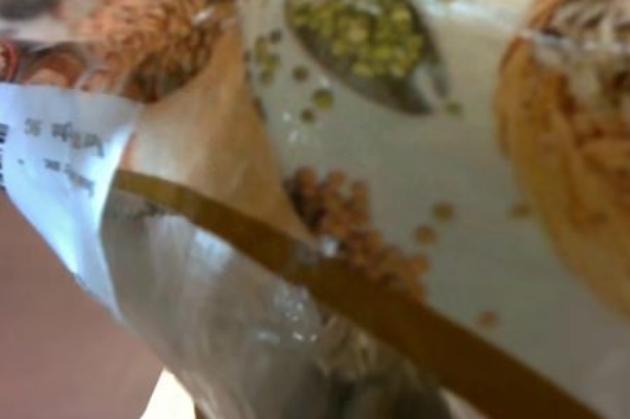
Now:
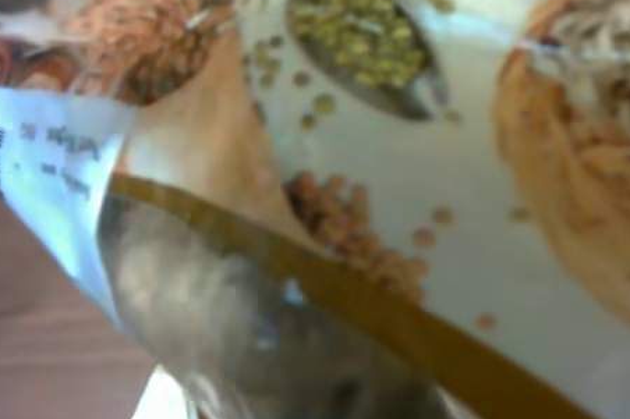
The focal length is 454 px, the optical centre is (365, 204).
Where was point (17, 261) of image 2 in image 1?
out of view
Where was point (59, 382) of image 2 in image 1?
out of view
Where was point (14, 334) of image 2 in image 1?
out of view
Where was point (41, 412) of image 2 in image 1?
out of view
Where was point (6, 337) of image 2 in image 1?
out of view
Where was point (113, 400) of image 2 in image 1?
out of view
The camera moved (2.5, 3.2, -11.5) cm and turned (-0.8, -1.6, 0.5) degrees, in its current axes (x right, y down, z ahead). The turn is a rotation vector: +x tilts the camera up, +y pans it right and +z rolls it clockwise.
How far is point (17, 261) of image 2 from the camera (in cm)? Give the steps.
In image 1: out of view, so can't triangulate
Estimated depth ~ 42.4 cm
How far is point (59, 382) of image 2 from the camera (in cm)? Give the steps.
In image 1: out of view, so can't triangulate
Estimated depth ~ 37.4 cm
